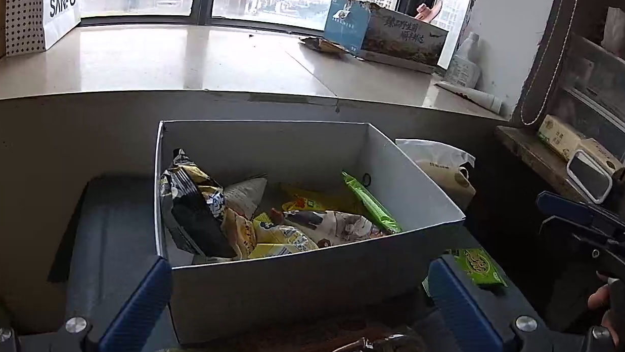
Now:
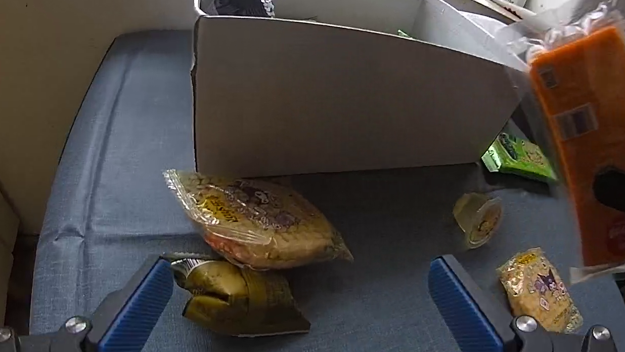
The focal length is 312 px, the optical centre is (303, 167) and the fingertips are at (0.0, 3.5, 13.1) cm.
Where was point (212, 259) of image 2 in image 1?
out of view
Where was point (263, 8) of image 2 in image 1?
[214, 213]
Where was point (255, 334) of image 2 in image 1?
out of view
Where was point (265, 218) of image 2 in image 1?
out of view
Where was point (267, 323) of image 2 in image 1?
out of view
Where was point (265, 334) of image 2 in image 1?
out of view
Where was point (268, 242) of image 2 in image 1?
out of view
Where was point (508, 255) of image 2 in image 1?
out of view
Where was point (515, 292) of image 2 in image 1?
out of view
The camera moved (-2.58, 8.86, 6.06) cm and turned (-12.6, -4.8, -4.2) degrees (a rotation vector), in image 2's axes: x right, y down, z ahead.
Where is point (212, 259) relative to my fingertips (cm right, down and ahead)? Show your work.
Same point in image 1: out of view, so can't triangulate
Estimated depth ≈ 14.5 cm
Right of the camera ≈ -4.5 cm
Down from the camera ≈ 4.5 cm
Offset = (right, down, depth) - fingertips = (-4.5, 4.5, 14.5) - (0.0, 3.5, 13.1) = (-4.5, 1.0, 1.4) cm
Is that point where the fingertips would close? maybe
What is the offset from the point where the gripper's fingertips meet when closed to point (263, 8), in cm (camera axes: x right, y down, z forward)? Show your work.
Same point in image 1: (214, 213)
Lens distortion: too large to triangulate
Estimated depth ≈ 19.9 cm
Right of the camera ≈ -2.8 cm
Down from the camera ≈ -11.2 cm
Offset = (right, down, depth) - fingertips = (-2.8, -11.2, 19.9) - (0.0, 3.5, 13.1) = (-2.8, -14.7, 6.8) cm
Is that point where the fingertips would close? no
